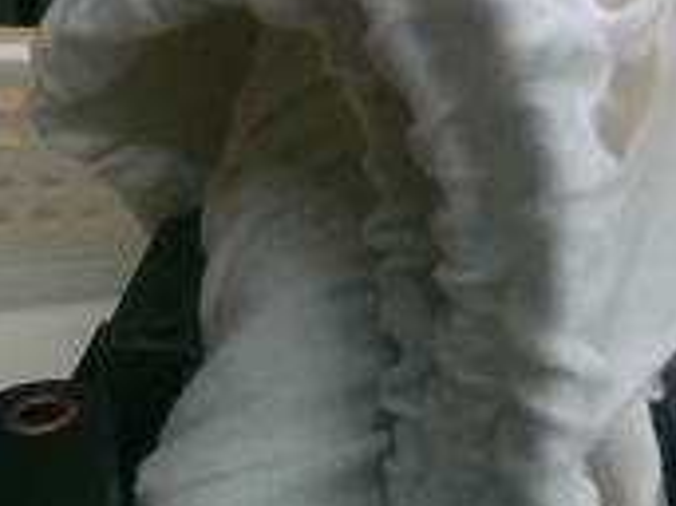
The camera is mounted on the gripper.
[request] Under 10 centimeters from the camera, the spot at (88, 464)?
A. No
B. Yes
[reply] B
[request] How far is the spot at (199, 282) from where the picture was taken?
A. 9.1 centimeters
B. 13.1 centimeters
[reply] A
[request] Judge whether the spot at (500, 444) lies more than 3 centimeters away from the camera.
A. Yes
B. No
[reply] A
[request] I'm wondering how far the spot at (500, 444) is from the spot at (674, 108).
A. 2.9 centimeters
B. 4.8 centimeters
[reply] A
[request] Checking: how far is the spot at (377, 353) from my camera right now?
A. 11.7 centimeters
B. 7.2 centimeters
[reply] B
